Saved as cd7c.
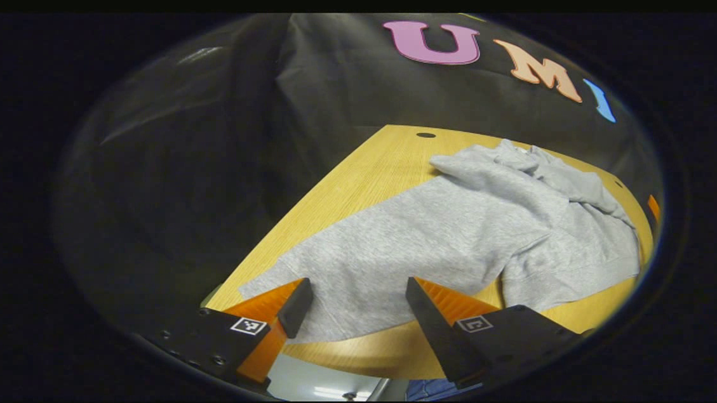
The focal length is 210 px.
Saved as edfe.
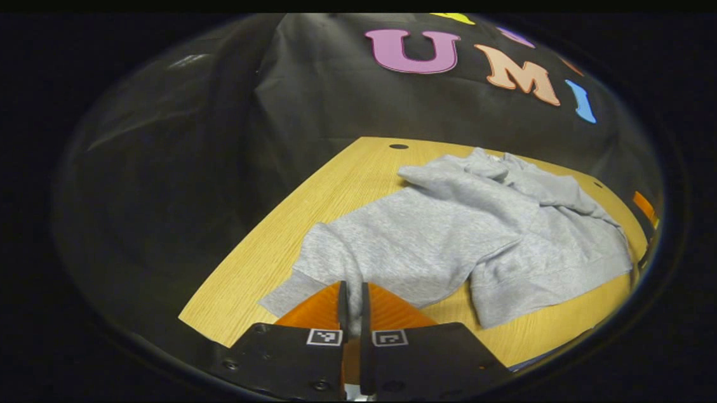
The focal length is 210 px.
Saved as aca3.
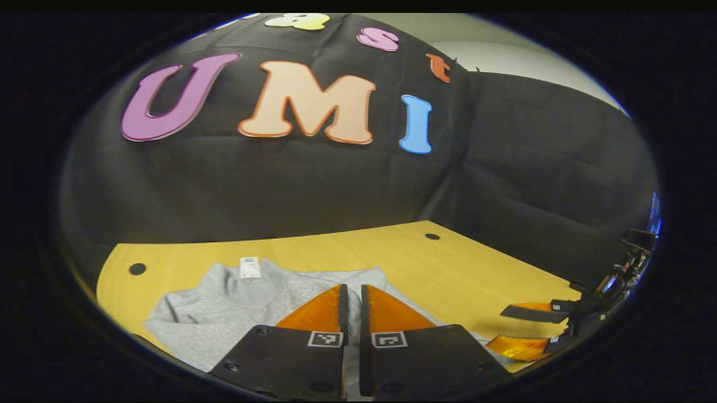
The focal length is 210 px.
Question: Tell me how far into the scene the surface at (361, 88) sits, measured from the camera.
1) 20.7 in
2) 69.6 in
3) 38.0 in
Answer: 1

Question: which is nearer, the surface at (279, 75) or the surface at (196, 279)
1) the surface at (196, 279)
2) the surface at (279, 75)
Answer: 1

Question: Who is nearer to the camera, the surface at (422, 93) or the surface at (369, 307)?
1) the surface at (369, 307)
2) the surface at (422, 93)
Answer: 1

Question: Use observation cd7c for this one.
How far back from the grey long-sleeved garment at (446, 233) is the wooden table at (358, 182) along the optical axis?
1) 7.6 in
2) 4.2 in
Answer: 2

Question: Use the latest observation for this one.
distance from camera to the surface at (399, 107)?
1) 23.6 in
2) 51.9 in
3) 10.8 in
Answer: 1

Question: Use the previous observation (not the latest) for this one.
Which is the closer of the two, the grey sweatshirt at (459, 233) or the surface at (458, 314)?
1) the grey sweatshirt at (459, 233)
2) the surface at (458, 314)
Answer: 2

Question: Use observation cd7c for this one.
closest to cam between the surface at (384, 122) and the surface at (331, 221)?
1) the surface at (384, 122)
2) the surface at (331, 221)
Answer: 2

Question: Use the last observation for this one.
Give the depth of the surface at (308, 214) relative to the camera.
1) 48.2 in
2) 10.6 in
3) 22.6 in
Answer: 3

